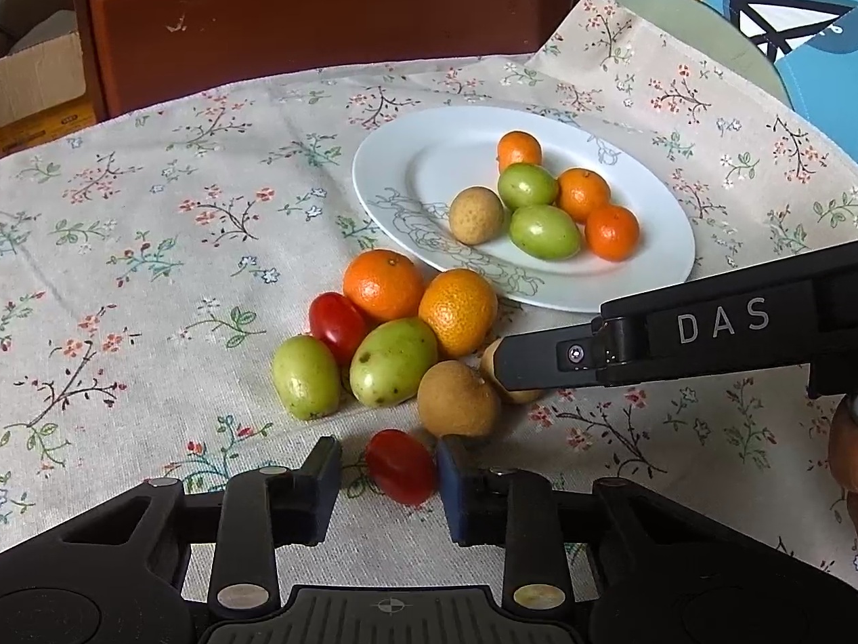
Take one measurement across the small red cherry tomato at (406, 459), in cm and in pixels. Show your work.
True size ≈ 2.1 cm
Edge pixels: (382, 493), (420, 441)
Size in the image = √((420 - 382)² + (493 - 441)²) = 64 px
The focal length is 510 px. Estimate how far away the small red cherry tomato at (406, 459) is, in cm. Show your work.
Depth = focal length × true size / size in the image = 510 × 2.1 / 64 = 16.7 cm
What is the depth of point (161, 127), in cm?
31.8
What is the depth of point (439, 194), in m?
0.278
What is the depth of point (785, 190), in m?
0.291
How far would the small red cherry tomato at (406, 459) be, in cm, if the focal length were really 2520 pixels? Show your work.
Depth = focal length × true size / size in the image = 2520 × 2.1 / 64 = 82.7 cm
